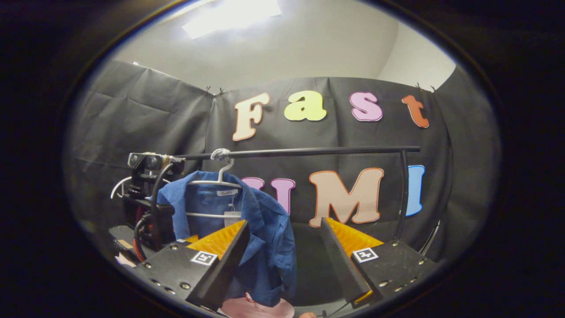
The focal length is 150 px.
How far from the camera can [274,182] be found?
72.5cm

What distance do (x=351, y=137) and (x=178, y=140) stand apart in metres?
1.002

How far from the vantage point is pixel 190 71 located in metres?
0.781

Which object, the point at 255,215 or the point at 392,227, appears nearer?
the point at 255,215

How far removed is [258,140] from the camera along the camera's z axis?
0.815 meters

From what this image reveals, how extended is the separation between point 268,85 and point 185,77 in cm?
77.8

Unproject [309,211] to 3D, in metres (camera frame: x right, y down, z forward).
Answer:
(0.129, 0.273, 0.644)

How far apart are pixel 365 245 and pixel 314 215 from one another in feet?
2.007

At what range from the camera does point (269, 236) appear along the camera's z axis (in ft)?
1.176

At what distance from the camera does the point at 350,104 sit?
2.353 ft

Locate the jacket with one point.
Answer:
(265,221)

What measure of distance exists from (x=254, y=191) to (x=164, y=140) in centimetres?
68.5

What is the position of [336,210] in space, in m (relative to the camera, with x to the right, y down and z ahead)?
(0.251, 0.256, 0.604)

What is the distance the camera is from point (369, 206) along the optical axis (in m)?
0.560

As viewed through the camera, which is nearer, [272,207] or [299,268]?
[272,207]

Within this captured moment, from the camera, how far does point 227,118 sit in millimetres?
940

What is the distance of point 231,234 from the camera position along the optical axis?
104 millimetres

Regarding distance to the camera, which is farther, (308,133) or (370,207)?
(308,133)
